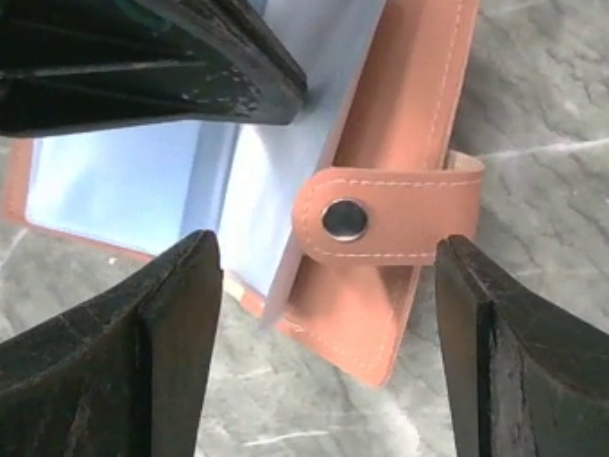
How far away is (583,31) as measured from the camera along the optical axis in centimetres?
17.8

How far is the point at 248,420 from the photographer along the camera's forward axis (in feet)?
0.796

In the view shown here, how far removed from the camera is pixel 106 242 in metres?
0.239

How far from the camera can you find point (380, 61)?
0.587 feet

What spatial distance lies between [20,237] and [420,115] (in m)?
0.172

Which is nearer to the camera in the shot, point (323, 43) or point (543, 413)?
point (543, 413)

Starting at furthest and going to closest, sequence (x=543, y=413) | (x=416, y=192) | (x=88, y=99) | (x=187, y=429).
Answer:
(x=88, y=99) → (x=416, y=192) → (x=187, y=429) → (x=543, y=413)

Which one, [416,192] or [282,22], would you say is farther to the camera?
[282,22]

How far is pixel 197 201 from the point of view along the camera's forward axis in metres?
0.223

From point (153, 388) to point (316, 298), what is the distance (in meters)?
0.097

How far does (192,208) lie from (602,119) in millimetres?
124

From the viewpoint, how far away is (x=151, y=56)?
162mm

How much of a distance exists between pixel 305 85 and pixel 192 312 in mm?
86

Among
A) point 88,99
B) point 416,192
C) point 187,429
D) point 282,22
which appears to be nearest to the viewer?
point 187,429

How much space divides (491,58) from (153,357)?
13.2 cm

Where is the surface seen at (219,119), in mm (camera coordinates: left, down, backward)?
(22, -29, -186)

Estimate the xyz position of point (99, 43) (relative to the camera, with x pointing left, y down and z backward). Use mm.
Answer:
(46, -42, -158)

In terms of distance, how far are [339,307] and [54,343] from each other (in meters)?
0.104

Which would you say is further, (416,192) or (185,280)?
(416,192)

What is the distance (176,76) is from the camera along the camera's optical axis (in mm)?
171

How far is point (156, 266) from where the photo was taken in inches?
5.02

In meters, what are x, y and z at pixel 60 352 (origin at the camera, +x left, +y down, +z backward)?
(0.030, 0.015, -0.089)

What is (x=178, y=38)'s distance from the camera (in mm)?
159
